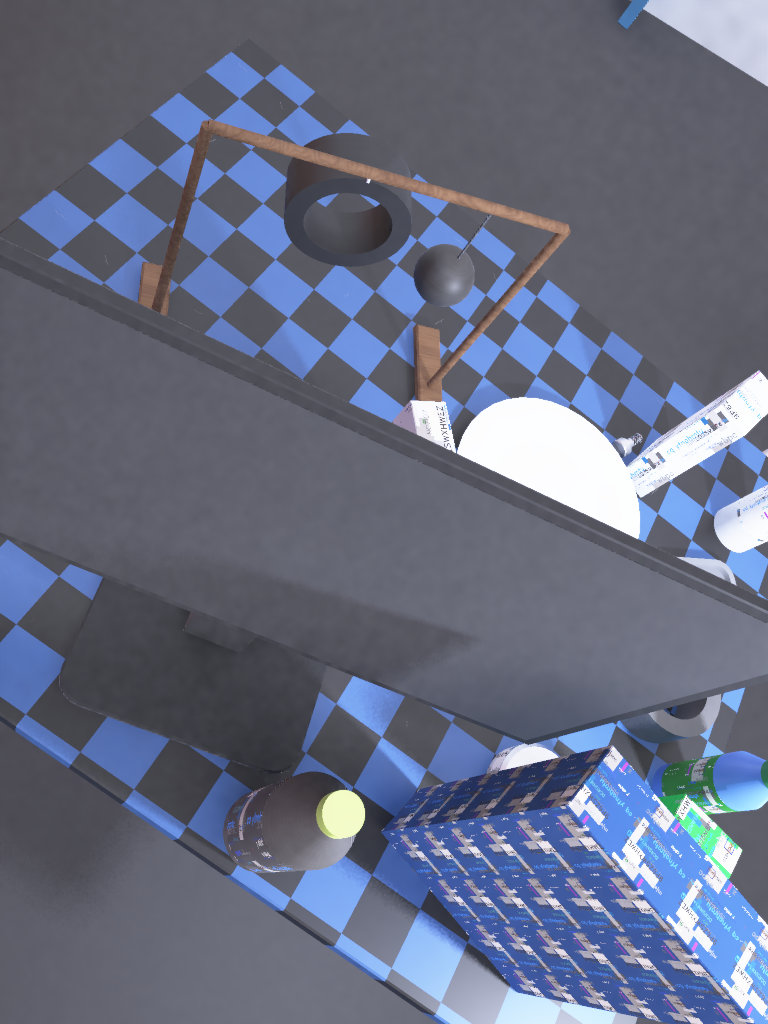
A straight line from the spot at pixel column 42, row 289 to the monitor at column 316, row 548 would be 0.224 metres long.
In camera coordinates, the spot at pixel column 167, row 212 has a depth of 0.958 metres.
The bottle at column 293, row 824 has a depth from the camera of 0.606 metres.
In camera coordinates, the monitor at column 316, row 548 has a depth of 0.540 metres.
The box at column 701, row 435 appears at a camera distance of 0.958 metres.
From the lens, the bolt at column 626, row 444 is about 1.061 metres away.
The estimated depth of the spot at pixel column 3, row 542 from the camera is 0.765 metres.
